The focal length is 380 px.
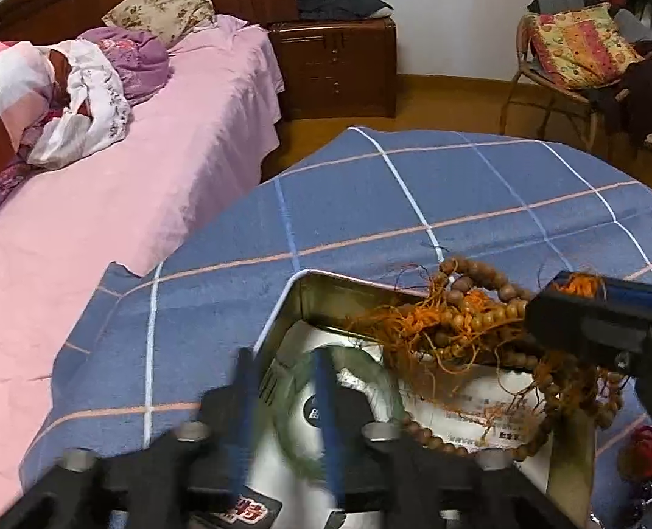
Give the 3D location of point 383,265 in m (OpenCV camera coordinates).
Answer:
(0.036, 0.001, 0.232)

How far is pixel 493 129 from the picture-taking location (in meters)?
1.561

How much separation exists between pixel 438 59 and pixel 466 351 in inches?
82.79

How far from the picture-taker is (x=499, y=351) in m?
0.154

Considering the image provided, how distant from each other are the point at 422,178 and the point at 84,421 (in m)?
0.286

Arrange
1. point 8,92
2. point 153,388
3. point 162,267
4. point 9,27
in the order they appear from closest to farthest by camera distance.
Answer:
1. point 153,388
2. point 162,267
3. point 8,92
4. point 9,27

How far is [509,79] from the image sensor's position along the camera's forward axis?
1.853 m

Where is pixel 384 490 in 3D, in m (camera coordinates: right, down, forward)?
(0.013, 0.046, 0.066)

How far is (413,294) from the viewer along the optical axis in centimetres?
16.3

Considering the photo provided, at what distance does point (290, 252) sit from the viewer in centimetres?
23.8

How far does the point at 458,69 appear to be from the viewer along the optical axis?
183.6 centimetres

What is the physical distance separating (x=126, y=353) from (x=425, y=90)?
209.0 centimetres

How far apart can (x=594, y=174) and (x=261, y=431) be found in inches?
14.38

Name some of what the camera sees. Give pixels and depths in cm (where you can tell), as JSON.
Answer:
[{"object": "metal tin", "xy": [326, 297], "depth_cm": 18.4}, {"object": "green bangle", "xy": [389, 392]}]

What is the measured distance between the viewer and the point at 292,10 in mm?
1378

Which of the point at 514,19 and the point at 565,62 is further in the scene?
the point at 514,19

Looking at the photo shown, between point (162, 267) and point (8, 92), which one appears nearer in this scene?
point (162, 267)

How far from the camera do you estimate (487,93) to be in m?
1.880
